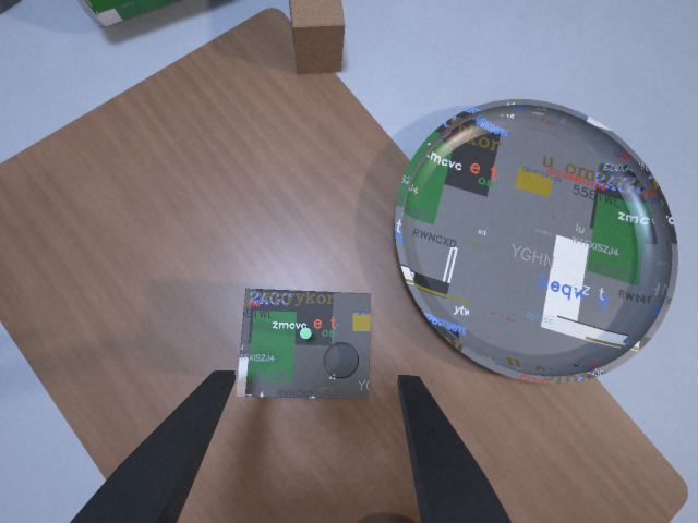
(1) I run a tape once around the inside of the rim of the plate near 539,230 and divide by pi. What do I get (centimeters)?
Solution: 18.5 centimeters.
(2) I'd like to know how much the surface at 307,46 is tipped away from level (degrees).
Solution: 90°.
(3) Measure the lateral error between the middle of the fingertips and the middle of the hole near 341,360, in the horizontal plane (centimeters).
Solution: 1.3 centimeters.
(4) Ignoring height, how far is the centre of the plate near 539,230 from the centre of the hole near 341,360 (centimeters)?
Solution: 15.4 centimeters.
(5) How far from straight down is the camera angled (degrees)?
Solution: 12°.
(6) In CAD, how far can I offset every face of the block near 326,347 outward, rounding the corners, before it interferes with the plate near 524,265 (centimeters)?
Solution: 2.9 centimeters.
